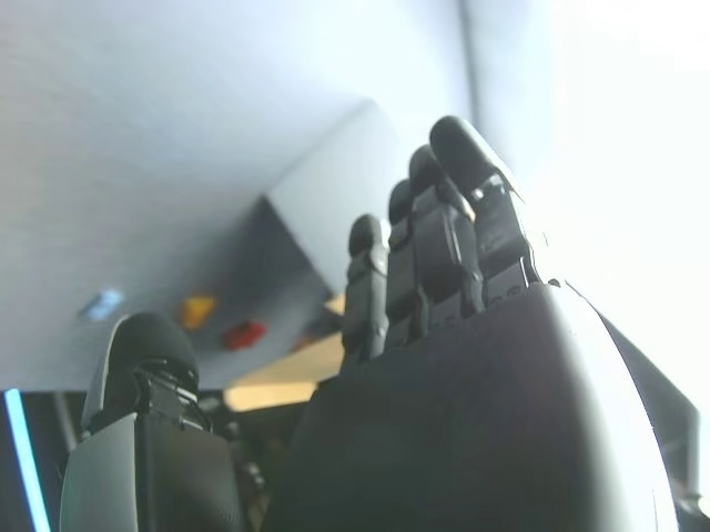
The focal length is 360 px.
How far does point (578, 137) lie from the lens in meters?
0.37

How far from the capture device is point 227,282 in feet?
1.45

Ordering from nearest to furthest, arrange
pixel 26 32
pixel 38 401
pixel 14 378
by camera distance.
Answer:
pixel 26 32 → pixel 14 378 → pixel 38 401

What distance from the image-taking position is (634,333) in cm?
53.2

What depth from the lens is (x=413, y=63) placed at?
34.7cm

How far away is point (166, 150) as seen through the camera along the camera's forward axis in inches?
10.89

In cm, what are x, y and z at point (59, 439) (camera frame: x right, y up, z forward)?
(-53.4, -26.2, 59.5)

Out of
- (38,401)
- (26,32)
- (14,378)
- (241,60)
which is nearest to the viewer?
(26,32)

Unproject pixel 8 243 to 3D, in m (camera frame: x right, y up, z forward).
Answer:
(-0.273, 0.029, 0.262)

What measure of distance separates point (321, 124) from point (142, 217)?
0.577 feet

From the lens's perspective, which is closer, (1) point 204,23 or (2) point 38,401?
(1) point 204,23

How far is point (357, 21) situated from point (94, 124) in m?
0.20

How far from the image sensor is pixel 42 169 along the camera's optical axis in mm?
238

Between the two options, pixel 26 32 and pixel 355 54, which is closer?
pixel 26 32

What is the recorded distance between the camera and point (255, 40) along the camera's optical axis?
0.25 metres

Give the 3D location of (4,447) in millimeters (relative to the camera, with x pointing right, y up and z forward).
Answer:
(-550, -242, 516)

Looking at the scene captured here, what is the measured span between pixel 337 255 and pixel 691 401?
52.7 cm

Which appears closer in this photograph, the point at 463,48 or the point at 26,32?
the point at 26,32

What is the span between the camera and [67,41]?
0.645 ft

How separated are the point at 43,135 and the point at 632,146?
1.486 ft

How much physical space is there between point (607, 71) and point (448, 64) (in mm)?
149

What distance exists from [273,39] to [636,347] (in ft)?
1.95

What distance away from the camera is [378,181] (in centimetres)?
32.5
